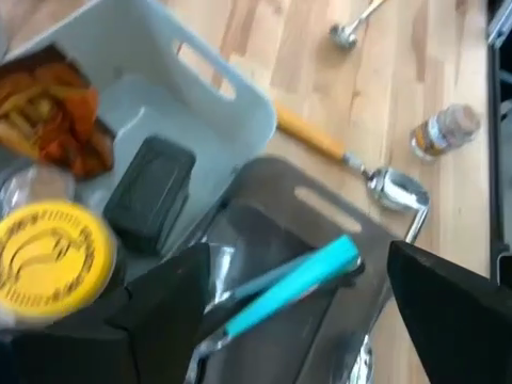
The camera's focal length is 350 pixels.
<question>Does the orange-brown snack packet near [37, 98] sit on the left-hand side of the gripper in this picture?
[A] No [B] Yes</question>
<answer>[B] Yes</answer>
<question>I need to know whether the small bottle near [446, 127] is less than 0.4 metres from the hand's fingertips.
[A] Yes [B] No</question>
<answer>[A] Yes</answer>
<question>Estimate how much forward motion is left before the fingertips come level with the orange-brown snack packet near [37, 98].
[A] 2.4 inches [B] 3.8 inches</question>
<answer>[B] 3.8 inches</answer>
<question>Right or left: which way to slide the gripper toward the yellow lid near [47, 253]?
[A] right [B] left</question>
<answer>[B] left</answer>
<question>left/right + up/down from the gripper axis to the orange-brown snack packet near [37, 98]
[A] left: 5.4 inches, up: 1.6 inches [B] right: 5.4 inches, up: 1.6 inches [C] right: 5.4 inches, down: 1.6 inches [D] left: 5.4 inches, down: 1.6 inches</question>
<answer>[A] left: 5.4 inches, up: 1.6 inches</answer>
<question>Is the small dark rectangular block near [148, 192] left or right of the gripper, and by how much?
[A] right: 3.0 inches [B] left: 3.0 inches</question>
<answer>[B] left: 3.0 inches</answer>
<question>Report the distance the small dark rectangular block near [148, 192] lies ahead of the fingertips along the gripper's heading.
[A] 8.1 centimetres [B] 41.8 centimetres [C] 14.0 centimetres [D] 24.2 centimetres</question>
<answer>[A] 8.1 centimetres</answer>
